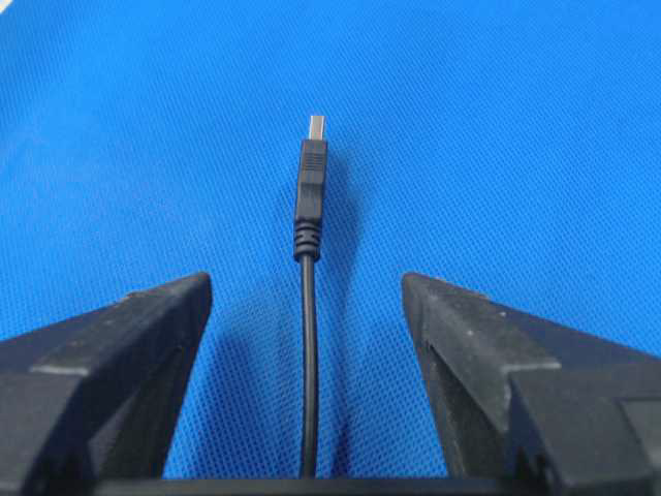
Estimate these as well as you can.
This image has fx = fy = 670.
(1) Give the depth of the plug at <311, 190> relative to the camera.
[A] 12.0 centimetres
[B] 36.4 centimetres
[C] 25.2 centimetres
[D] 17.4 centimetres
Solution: D
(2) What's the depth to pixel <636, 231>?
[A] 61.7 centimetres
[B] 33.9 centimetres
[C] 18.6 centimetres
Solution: C
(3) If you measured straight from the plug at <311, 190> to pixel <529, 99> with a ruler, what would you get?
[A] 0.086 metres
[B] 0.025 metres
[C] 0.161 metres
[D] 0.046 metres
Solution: A
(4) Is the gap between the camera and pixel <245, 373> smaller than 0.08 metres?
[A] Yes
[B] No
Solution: B
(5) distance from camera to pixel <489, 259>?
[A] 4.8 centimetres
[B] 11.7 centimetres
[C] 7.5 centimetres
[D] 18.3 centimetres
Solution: D
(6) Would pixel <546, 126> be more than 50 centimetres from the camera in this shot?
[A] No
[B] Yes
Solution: A
